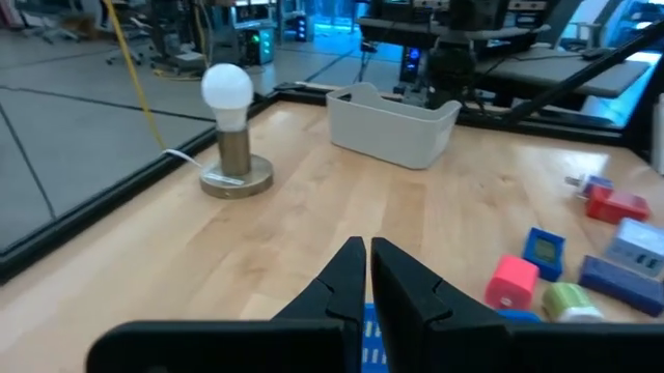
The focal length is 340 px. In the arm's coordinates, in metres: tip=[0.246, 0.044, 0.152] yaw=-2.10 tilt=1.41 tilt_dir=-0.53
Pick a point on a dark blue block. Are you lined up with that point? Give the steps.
Dark blue block: pixel (607, 279)
Where the gripper would land if lowered vertically: below the picture
Offset right in the picture ≈ 0.251 m
Offset up in the picture ≈ 0.147 m
Picture right, in the arm's axes = (cos(yaw), sin(yaw)) = (cos(-2.10), sin(-2.10)) = (-0.505, -0.863)
Picture up, in the arm's axes = (-sin(yaw), cos(yaw)) = (0.863, -0.505)
Move = offset right × picture right + offset up × picture up = 0.251 × (-0.505, -0.863) + 0.147 × (0.863, -0.505) = (0.000, -0.291) m
Goal = tip + move = (0.246, 0.044) + (0.000, -0.291) = (0.246, -0.247) m
Length of the move = √(0.000² + (-0.291)²) = 0.291 m
Lined up (within 0.02 m)? 0.291 ≥ 0.02, so no
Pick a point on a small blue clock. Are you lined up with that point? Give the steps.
Small blue clock: pixel (545, 244)
Where the gripper would land if lowered vertically: below the picture
Offset right in the picture ≈ 0.222 m
Offset up in the picture ≈ 0.201 m
Picture right, in the arm's axes = (cos(yaw), sin(yaw)) = (cos(-2.10), sin(-2.10)) = (-0.505, -0.863)
Picture up, in the arm's axes = (-sin(yaw), cos(yaw)) = (0.863, -0.505)
Move = offset right × picture right + offset up × picture up = 0.222 × (-0.505, -0.863) + 0.201 × (0.863, -0.505) = (0.061, -0.293) m
Goal = tip + move = (0.246, 0.044) + (0.061, -0.293) = (0.307, -0.249) m
Length of the move = √(0.061² + (-0.293)²) = 0.299 m
Lined up (within 0.02 m)? 0.299 ≥ 0.02, so no
